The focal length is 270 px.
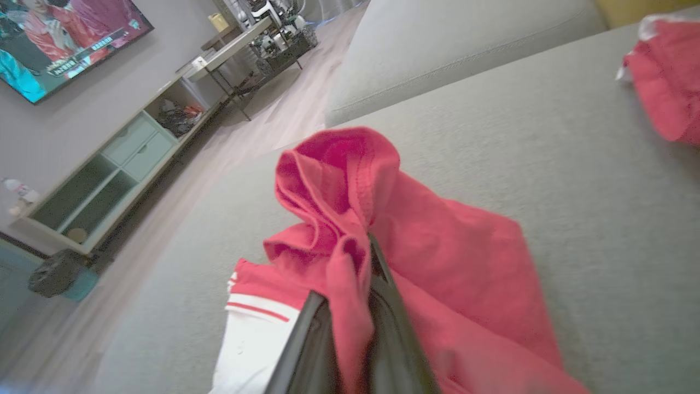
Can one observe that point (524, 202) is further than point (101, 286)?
No

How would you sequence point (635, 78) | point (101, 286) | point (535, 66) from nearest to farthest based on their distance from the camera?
point (635, 78) < point (535, 66) < point (101, 286)

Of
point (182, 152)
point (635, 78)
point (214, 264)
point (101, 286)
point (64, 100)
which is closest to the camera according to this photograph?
point (635, 78)

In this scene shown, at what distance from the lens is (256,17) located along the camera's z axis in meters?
2.54

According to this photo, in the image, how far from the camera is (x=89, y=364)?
1185 millimetres

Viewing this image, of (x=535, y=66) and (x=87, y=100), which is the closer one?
(x=535, y=66)

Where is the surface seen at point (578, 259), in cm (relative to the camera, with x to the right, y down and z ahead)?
(14.3, 3.9, 16.8)

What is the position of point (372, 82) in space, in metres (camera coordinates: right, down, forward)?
(0.050, -0.252, 0.599)

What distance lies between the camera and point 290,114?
181.7cm

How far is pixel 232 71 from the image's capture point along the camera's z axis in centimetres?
298.2

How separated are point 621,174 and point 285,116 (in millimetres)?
1839

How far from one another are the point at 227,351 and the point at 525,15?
673 millimetres

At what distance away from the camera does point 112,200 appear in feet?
6.67

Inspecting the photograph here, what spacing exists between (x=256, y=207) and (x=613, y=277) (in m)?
0.39

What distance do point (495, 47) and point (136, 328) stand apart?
28.94 inches

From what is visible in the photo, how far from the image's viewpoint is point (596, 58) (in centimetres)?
27.1

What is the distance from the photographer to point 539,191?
20.6 centimetres

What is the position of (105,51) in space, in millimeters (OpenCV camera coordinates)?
(-1931, -1155, 2066)

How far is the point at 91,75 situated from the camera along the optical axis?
198.2cm

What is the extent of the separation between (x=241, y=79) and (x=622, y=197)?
3.53 meters

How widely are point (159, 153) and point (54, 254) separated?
969 mm

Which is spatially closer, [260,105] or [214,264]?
[214,264]

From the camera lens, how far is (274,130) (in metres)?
1.78
